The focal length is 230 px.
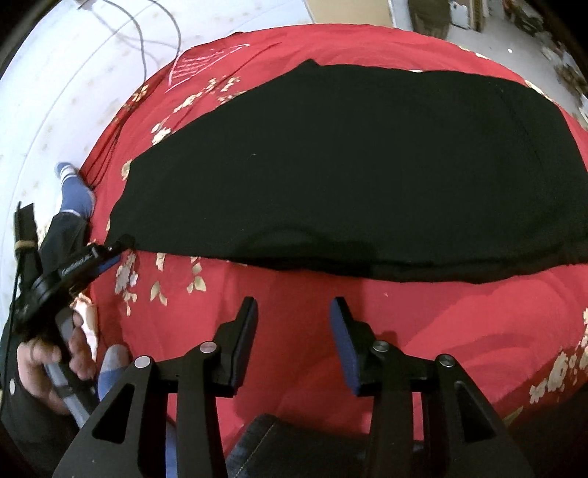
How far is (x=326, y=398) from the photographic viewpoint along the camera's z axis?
0.12m

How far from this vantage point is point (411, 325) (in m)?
0.12

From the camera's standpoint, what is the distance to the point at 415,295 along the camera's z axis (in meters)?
0.12

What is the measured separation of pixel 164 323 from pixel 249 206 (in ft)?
0.46

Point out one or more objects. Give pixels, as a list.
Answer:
- loose cable (142,42)
- pale patterned floor (66,96)

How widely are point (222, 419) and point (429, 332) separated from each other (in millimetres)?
169

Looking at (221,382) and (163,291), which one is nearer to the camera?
(221,382)

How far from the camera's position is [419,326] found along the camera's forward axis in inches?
4.52

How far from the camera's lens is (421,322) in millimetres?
115

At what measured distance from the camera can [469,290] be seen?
10.7 centimetres

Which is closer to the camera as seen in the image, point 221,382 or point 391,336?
point 221,382

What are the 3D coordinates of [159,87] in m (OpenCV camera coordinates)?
(-0.334, -0.400, 0.386)

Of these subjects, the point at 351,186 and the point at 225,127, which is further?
the point at 225,127

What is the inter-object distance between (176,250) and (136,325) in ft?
0.35

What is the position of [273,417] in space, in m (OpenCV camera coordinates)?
(-0.012, 0.107, 0.111)

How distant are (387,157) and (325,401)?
171 millimetres

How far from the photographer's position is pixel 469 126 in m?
0.12

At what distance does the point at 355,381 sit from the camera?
0.07m
